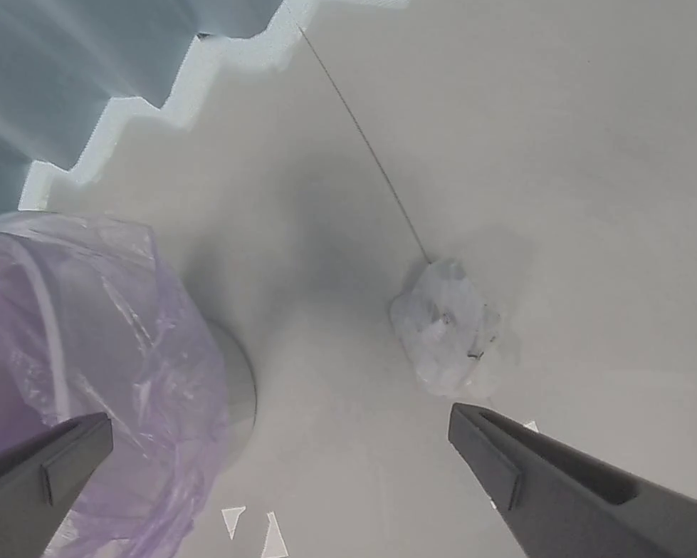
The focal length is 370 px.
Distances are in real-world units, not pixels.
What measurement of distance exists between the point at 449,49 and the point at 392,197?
0.613 ft

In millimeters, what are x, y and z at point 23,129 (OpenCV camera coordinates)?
(-458, -207, 370)

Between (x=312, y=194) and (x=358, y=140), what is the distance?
0.07 meters

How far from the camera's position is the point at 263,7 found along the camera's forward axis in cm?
38.8

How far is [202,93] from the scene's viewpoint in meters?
0.44

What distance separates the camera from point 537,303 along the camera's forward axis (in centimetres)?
31.1

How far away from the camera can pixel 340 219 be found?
14.50 inches

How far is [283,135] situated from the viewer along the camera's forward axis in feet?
1.30

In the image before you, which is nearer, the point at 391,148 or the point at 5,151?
the point at 391,148

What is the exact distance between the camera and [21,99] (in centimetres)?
33.9

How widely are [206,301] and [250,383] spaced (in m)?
0.10

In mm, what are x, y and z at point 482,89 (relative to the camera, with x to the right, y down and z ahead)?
(145, -191, 349)

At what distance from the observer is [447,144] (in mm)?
351

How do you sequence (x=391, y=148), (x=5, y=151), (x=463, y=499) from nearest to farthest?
1. (x=463, y=499)
2. (x=391, y=148)
3. (x=5, y=151)

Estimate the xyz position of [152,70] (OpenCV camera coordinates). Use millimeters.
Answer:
(-254, -274, 393)

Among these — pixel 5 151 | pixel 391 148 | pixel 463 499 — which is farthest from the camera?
pixel 5 151

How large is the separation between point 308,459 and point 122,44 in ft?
1.66

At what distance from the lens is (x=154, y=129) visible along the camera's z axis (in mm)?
449

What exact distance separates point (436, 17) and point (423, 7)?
0.94 inches

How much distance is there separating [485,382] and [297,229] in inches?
8.97

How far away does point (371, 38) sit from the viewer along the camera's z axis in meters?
0.39

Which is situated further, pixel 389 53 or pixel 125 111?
pixel 125 111

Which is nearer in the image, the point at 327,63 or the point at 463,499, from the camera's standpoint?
the point at 463,499
